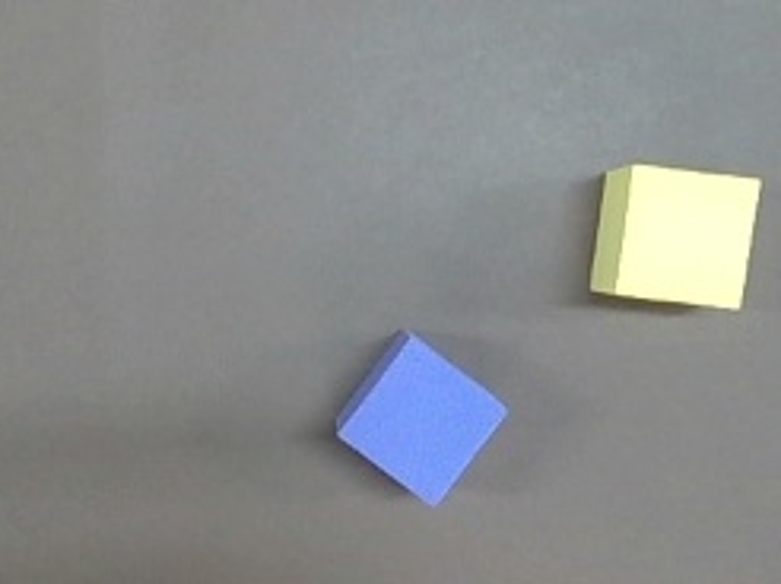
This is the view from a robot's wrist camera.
<question>Using pixel coordinates with the origin at the top-left corner, does the purple block at pixel (420, 414) have a larger x value than the yellow block at pixel (674, 239)?</question>
<answer>no</answer>
<question>Would pushing the yellow block at pixel (674, 239) toward the purple block at pixel (420, 414) send it rightward in this image?</question>
<answer>no</answer>
